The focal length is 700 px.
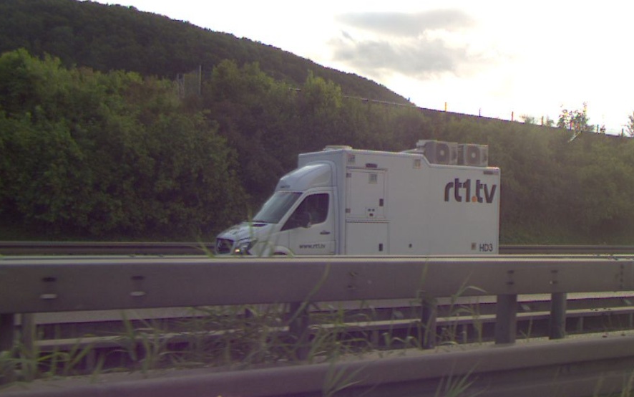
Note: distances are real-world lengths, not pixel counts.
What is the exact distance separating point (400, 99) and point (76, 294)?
35.7m

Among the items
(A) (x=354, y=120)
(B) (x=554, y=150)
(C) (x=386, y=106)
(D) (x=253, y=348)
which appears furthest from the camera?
(B) (x=554, y=150)

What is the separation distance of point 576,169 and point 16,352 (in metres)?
34.8

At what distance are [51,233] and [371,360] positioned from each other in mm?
21199

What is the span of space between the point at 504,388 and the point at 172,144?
71.7 feet

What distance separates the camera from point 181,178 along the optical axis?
79.9ft

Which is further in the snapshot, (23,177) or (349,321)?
(23,177)

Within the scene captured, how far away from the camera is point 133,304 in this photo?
9.44ft

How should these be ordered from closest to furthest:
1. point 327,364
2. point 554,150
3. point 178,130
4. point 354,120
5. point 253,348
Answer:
point 327,364 < point 253,348 < point 178,130 < point 354,120 < point 554,150

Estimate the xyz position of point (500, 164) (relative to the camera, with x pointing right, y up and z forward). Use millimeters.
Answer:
(4815, 854, 18298)

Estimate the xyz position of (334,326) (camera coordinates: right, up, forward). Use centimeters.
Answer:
(8, -56, 321)

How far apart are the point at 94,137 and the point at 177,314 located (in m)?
21.9

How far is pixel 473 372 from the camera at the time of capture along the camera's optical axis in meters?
3.44

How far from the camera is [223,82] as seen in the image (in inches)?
1203

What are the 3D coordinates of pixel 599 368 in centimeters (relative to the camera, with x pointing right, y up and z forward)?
(161, -93, 390)

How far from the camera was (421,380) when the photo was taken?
10.8 ft

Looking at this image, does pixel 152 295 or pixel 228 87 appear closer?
pixel 152 295

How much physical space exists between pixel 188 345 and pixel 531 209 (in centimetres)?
1640

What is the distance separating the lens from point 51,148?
866 inches

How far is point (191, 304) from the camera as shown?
9.91ft

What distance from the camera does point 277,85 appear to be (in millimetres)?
29425

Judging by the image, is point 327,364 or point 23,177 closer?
point 327,364

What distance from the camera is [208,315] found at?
3.49 metres
